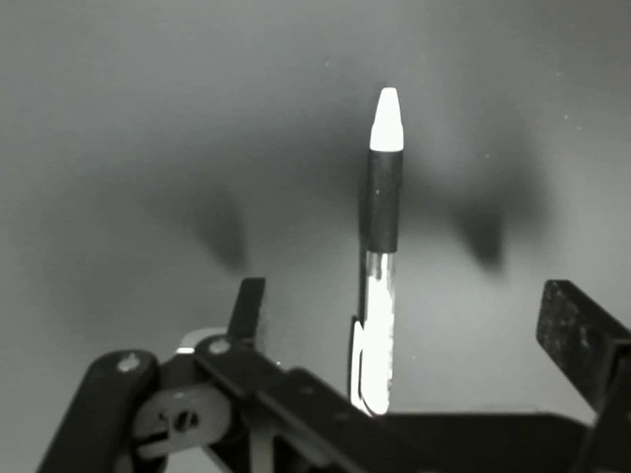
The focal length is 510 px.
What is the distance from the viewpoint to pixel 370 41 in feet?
0.538

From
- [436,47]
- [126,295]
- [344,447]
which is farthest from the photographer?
[126,295]

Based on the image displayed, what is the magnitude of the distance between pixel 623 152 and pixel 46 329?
0.216 meters

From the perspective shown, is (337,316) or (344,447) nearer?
(344,447)

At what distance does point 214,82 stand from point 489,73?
9.0 cm

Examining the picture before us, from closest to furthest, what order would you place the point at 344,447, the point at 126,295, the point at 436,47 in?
1. the point at 344,447
2. the point at 436,47
3. the point at 126,295

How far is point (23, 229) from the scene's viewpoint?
178mm

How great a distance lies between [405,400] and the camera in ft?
0.666

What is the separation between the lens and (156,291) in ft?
0.611

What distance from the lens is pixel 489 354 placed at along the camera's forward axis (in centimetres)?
19.8

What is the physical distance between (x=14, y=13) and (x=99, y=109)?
37 mm

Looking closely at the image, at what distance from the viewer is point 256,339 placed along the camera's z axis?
12.7cm

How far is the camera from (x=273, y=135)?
171 millimetres

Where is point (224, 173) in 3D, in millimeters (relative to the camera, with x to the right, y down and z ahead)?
(-31, -22, 175)

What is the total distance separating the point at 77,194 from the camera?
0.175m

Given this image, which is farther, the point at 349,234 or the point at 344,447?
the point at 349,234

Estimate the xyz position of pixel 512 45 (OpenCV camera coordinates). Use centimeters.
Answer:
(6.4, -6.2, 16.6)

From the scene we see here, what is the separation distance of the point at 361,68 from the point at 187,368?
0.357 ft

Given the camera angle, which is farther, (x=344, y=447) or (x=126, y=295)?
(x=126, y=295)

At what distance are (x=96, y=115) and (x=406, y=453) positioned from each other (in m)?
0.146

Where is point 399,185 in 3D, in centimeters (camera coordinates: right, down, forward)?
(2.9, -1.7, 17.4)

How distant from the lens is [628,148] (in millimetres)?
177

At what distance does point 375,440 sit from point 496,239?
0.406ft
